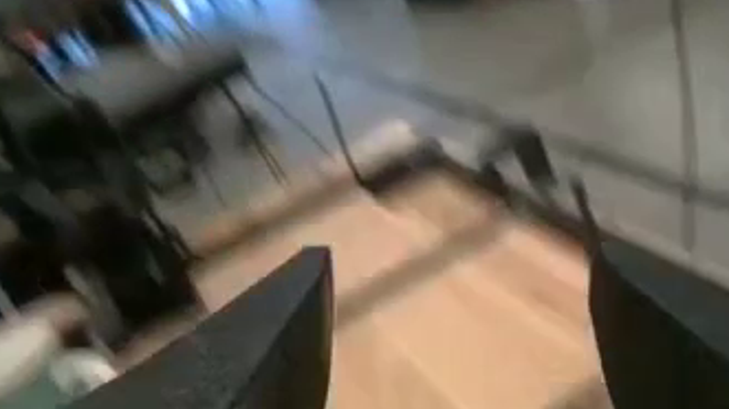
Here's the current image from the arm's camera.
Tell which is farther away: point (401,319) or point (664,330). Point (401,319)
How far is point (518,295) from where the picture was taken? 539 mm
Find out if point (494,330) is farther than 700 mm from the camera No
Guess how far point (199,58) is from the lens. 1334 mm
From this vantage point, how far off is point (531,238)? 669 mm
